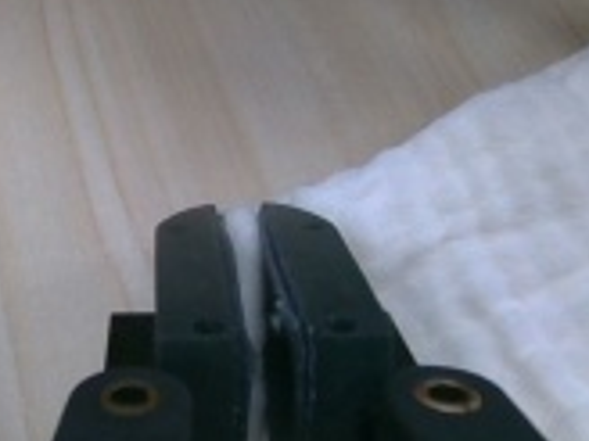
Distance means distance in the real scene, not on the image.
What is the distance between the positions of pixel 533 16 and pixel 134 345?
0.095 metres

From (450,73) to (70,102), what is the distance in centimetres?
6.5

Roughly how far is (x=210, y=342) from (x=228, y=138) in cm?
6.2

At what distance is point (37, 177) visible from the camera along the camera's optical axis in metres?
0.130

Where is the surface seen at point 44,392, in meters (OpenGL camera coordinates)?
(-0.037, -0.026, -0.111)

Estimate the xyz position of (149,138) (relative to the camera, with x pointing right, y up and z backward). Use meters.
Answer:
(-0.025, 0.014, -0.133)

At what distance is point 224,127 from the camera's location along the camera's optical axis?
0.133 metres

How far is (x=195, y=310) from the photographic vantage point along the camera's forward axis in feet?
0.264

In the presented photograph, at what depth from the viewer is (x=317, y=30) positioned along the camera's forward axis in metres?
0.143

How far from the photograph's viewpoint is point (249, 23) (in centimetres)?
14.4

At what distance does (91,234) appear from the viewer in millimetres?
124

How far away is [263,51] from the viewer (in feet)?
0.462

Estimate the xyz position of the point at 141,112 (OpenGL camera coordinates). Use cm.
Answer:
(-2.7, 1.9, -13.5)

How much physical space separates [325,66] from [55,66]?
0.164ft

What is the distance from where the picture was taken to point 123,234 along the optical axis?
124 mm

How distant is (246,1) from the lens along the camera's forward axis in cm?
14.7
